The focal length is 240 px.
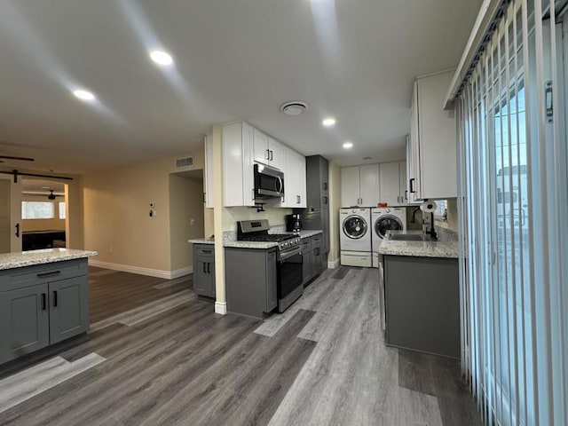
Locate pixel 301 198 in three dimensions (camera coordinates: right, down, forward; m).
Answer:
(0.33, -0.28, 4.67)

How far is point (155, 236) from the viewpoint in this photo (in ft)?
16.3

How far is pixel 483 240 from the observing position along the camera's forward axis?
1.40m

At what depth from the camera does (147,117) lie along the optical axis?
9.18 ft

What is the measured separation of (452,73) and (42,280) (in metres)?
3.86

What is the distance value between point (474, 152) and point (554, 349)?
107 cm

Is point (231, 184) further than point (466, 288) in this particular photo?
Yes

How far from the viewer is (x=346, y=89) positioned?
2.25 m

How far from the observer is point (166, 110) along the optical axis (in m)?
2.63

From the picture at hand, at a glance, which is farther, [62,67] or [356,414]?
[62,67]

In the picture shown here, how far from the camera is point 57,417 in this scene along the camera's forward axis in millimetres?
1498

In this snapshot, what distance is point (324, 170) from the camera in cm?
515

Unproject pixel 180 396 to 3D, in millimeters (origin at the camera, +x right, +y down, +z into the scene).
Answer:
(-703, 1247, 1653)

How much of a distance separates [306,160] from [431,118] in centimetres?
313

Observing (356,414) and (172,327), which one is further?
(172,327)

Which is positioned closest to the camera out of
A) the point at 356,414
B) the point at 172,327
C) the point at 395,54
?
the point at 356,414

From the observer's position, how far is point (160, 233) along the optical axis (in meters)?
4.89

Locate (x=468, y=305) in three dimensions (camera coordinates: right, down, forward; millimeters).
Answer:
(1260, 634, 1662)

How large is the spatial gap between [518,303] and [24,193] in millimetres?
13442

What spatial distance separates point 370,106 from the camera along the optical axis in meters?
2.63

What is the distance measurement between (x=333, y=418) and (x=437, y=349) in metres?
1.14

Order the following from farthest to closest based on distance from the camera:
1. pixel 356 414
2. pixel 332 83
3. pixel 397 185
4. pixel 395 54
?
1. pixel 397 185
2. pixel 332 83
3. pixel 395 54
4. pixel 356 414

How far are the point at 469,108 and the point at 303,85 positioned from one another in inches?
50.1
